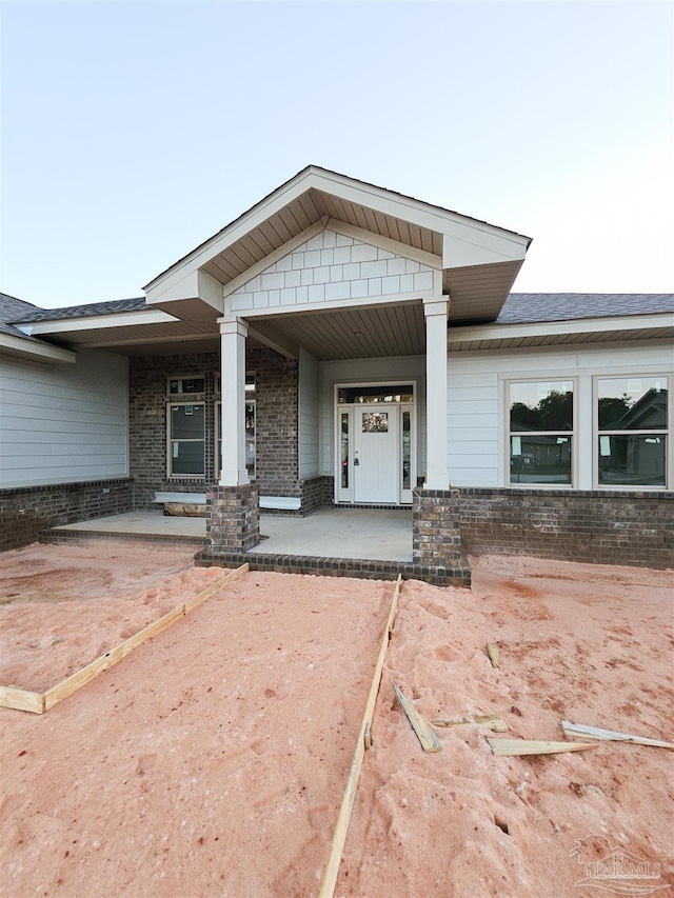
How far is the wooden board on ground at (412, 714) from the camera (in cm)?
207.0
